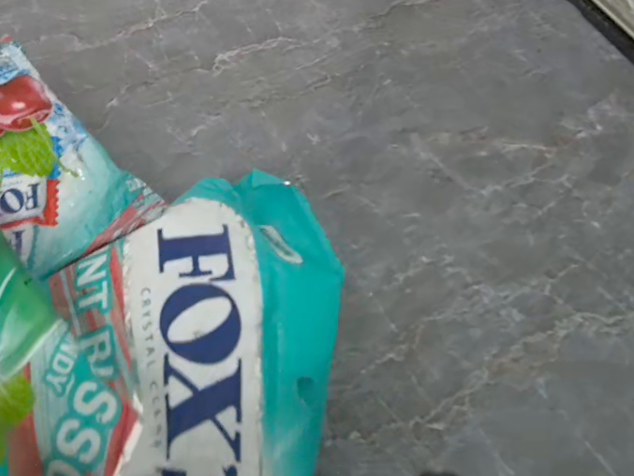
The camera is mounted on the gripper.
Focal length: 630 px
From where the picture was taken, the point at (74,393) is about 13.6cm away.
The distance from the camera to the point at (255,327) is 15.9cm.
From the lens, the point at (330,124) is about 25.7cm away.
From the camera, the point at (364,349) is more distant than the point at (13,100) by 3.3cm.
The depth gap between the point at (119,310) and the farther point at (535,178) is 9.6cm.
